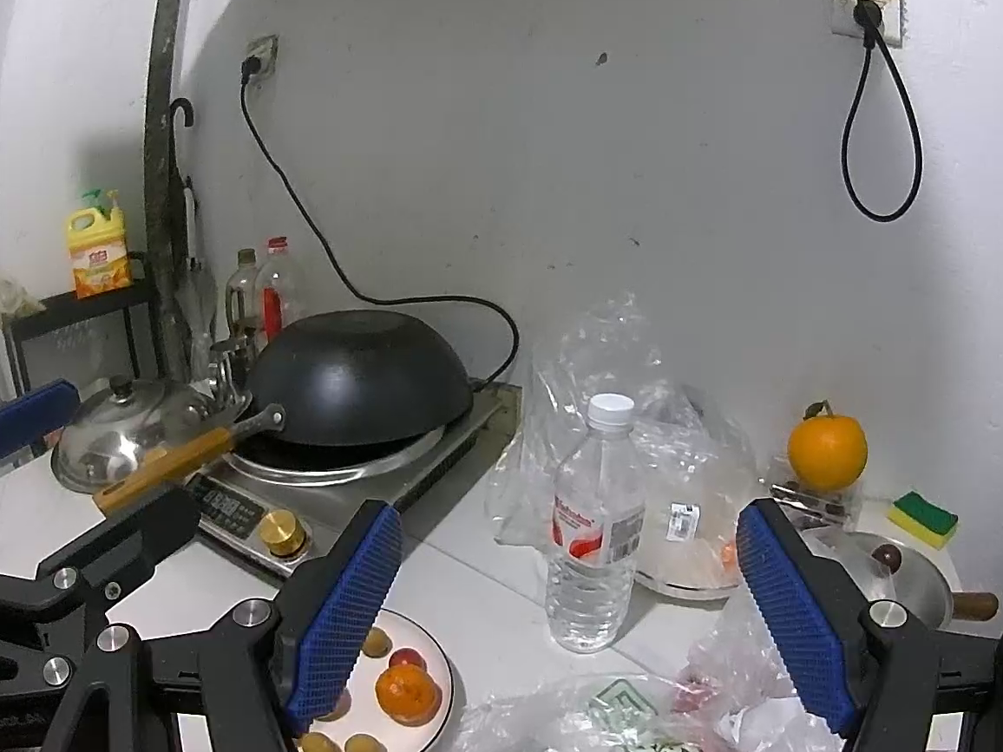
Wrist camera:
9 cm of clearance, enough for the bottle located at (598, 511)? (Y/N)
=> Y
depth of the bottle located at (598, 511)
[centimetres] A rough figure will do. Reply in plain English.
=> About 36 cm.
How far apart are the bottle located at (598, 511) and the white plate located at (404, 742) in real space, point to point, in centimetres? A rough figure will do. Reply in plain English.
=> About 23 cm apart.
